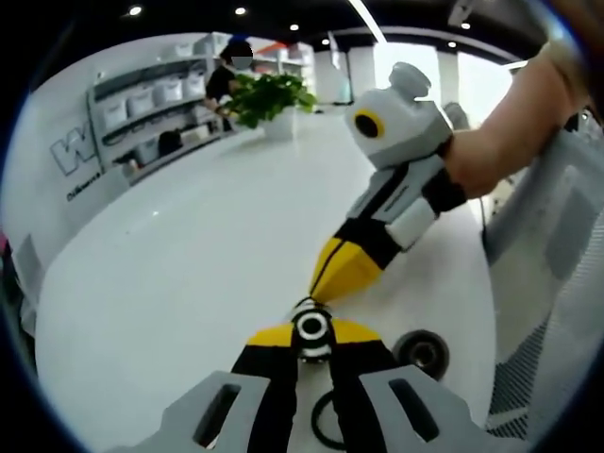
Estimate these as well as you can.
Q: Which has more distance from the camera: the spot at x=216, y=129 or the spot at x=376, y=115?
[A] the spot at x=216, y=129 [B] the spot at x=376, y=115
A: [A]
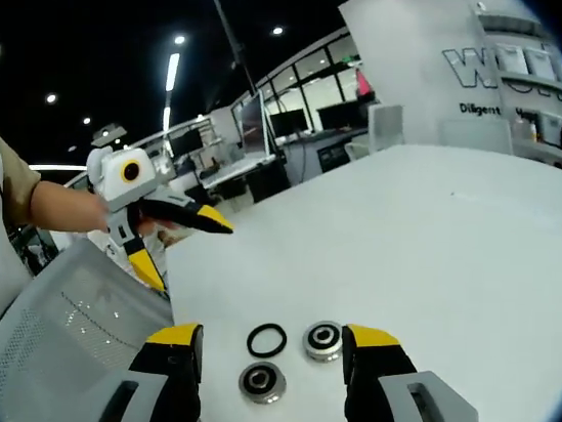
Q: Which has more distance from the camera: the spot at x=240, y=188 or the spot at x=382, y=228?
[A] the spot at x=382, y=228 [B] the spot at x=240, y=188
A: [B]
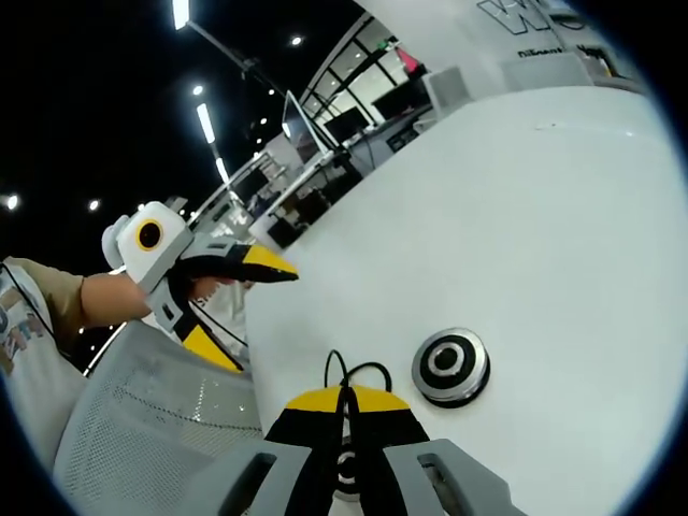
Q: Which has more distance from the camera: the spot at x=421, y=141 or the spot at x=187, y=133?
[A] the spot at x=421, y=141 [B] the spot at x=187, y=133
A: [B]
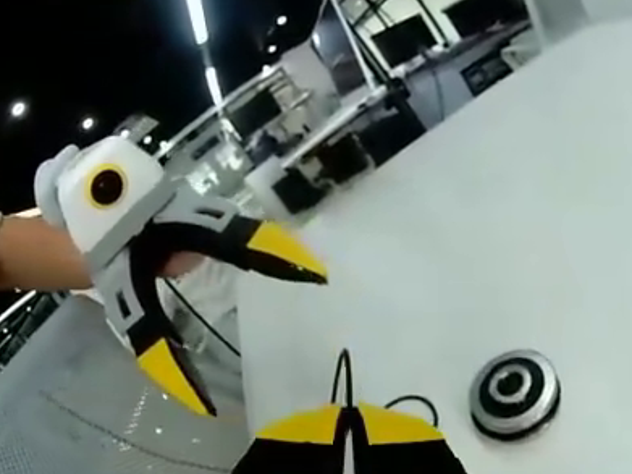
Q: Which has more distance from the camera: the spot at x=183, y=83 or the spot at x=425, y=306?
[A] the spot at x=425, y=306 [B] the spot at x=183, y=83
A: [B]
